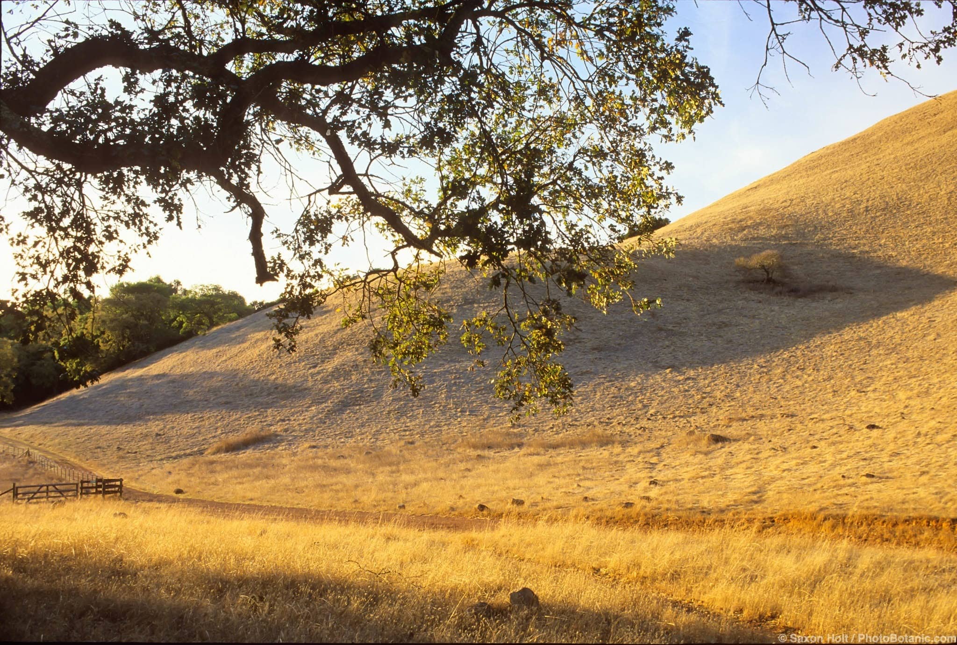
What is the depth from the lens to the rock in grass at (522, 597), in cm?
691.8
